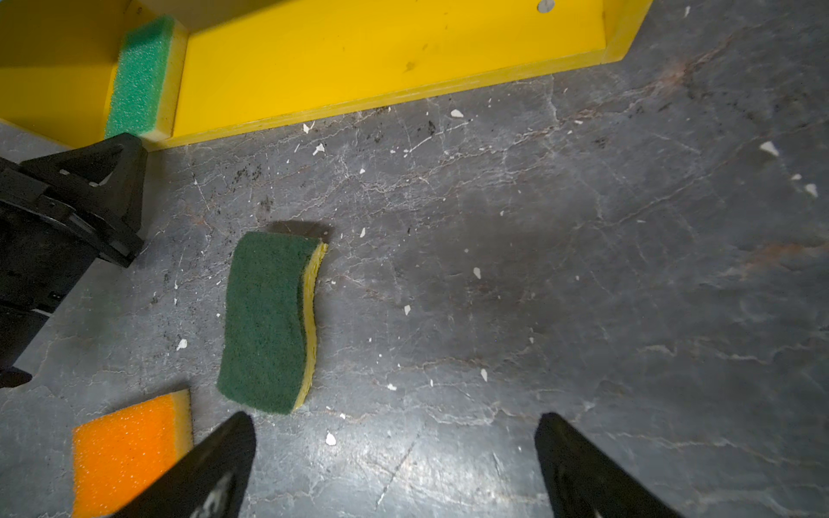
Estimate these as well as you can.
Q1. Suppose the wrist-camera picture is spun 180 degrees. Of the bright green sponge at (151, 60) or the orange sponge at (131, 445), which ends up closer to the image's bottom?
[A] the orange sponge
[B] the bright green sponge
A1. [B]

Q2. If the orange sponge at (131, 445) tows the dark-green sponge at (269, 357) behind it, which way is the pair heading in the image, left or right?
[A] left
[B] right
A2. [A]

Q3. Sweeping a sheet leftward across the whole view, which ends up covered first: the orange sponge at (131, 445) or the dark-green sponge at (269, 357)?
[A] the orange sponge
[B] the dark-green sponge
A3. [B]

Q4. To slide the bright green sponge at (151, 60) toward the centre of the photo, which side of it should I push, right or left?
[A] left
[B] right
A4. [A]

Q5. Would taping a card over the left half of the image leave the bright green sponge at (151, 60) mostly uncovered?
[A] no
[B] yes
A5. [A]

